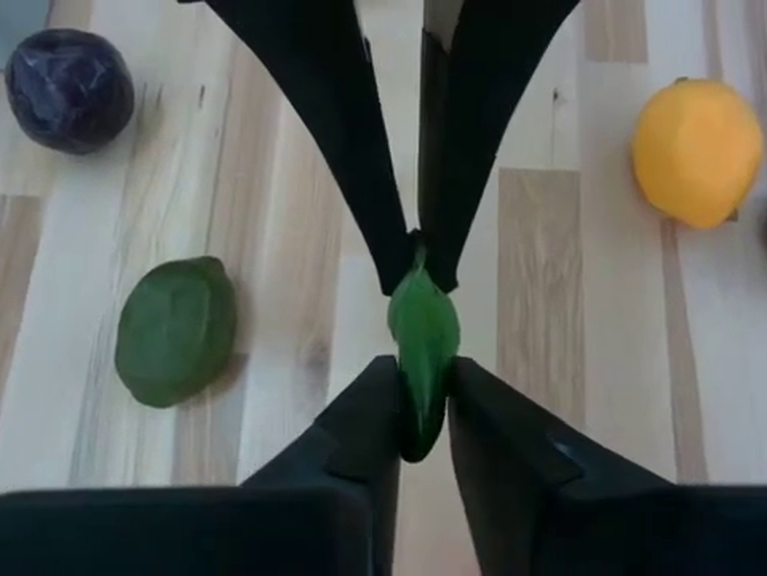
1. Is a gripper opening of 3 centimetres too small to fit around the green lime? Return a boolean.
True
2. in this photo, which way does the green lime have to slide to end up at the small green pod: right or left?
right
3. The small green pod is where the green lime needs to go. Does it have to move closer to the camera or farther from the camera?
closer
